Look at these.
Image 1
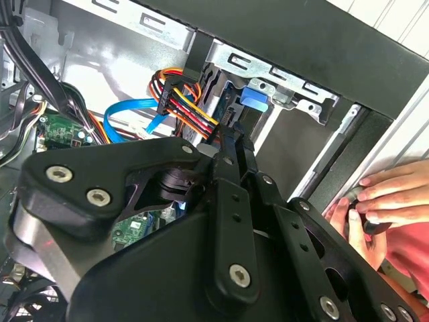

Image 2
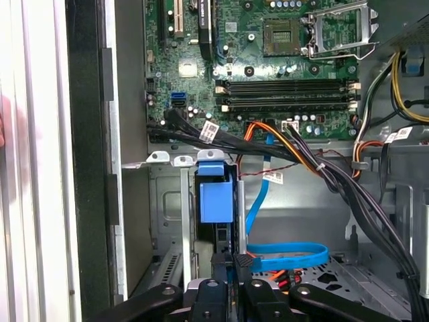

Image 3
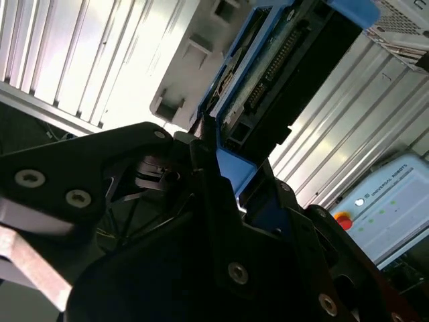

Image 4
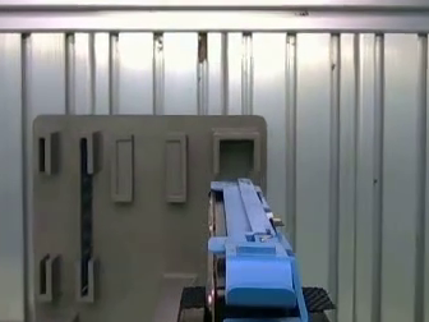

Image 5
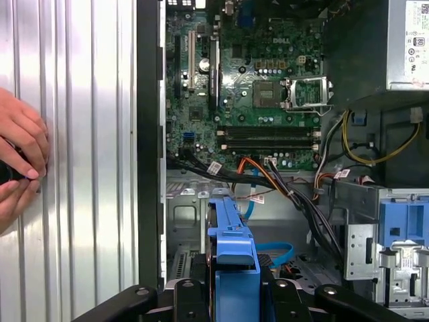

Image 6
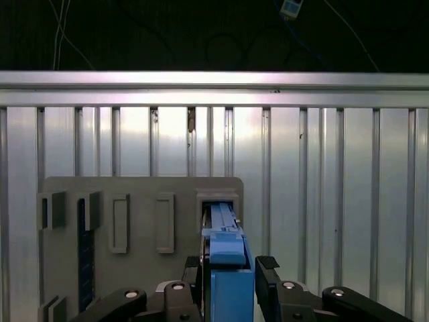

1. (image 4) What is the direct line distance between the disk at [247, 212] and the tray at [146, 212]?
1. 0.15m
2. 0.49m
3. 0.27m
3. 0.27m
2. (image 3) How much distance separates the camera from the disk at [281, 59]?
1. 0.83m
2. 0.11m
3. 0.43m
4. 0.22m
2. 0.11m
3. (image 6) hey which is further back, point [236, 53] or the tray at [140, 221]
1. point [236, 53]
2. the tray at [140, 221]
1. point [236, 53]
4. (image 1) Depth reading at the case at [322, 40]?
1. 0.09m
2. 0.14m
2. 0.14m
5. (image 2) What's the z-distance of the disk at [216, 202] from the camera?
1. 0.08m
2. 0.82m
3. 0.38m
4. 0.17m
4. 0.17m
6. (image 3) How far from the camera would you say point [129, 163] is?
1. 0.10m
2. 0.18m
1. 0.10m
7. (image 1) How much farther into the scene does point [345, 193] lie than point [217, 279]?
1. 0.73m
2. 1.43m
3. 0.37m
3. 0.37m
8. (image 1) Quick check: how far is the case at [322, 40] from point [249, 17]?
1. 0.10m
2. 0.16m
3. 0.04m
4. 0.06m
3. 0.04m
